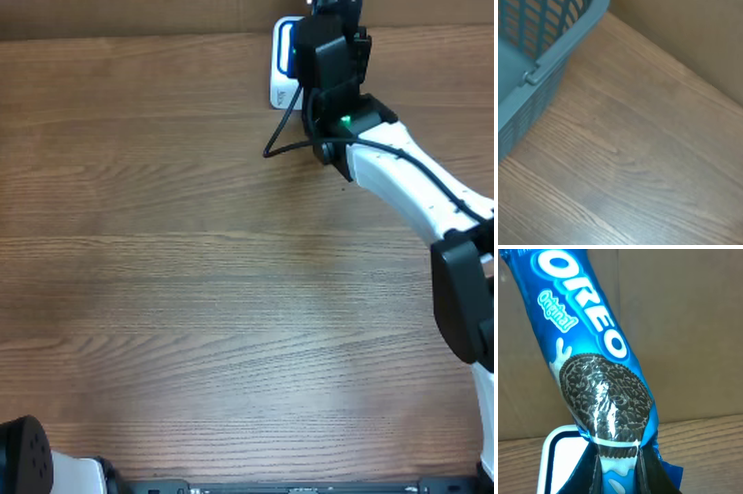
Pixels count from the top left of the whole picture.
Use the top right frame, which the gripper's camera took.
Operator: Along the viewing direction, how far away is point 498,28? Reply in plain English.
Robot: Approximately 564 millimetres.
Operator: Kindly provide the distance between point 498,28 and point 583,125. Reply in plain English.
Robot: It comes to 222 millimetres.
Operator: How far away from the viewer does point 669,188 sit? Reply in plain English.
Robot: 583 millimetres or so.
Operator: When you look at this picture and think about how far things are from the camera, which would you say is nearer, point 608,13 or point 664,209? Reply in plain English.
Robot: It looks like point 664,209 is nearer.
Operator: Tell me the distance between point 664,209 and point 608,13. Reply in plain English.
Robot: Somewhere around 428 millimetres.
Operator: How much distance separates the camera from point 592,175? Reply in plain English.
Robot: 557 millimetres or so.
Operator: Which is nearer in depth, point 583,125 or point 621,30? Reply in plain English.
Robot: point 583,125
Operator: Estimate the true distance between point 592,175 and point 669,188. Reply in plain English.
Robot: 146 millimetres or so.
